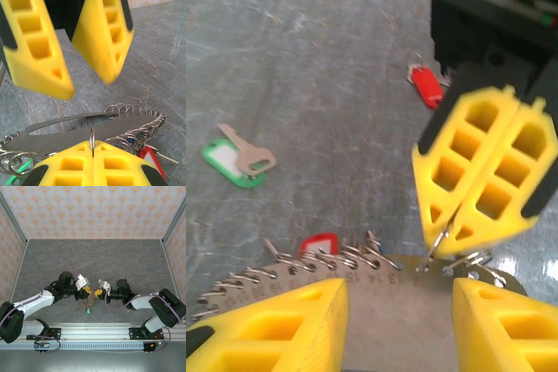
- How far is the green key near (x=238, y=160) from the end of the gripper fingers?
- about 18.0cm
